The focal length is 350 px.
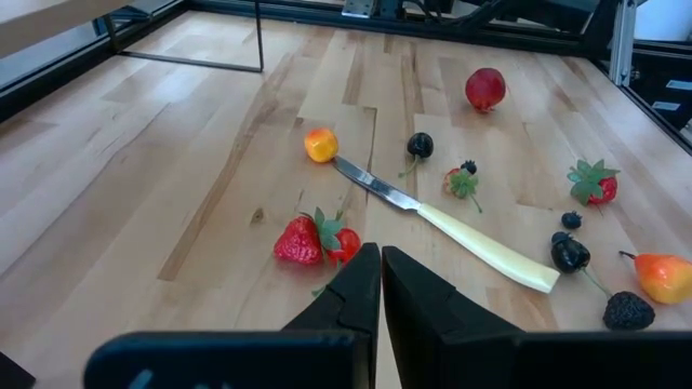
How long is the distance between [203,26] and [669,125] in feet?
2.267

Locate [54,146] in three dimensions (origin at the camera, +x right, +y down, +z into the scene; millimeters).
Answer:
(-268, -47, 315)

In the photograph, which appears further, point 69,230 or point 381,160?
point 381,160

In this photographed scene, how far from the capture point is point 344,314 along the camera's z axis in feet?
0.207

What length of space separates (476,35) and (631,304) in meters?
0.537

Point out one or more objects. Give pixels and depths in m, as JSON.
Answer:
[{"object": "pale-handled knife", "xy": [454, 228], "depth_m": 0.269}, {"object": "strawberry", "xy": [304, 243], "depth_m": 0.230}]

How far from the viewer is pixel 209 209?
0.275m

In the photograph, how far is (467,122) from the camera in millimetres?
411

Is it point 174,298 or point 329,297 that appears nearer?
point 329,297

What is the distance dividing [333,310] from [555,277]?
0.223 m

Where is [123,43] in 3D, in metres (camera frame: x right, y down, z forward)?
(-0.314, -0.215, 0.483)

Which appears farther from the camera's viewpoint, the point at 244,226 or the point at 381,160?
the point at 381,160

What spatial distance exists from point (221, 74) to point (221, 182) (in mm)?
219

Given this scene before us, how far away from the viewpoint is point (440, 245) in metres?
0.266

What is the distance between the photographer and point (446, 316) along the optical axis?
0.063 meters

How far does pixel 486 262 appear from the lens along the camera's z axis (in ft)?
0.845

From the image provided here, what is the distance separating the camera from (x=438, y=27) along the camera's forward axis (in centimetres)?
61.9

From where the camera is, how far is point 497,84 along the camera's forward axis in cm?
41.3
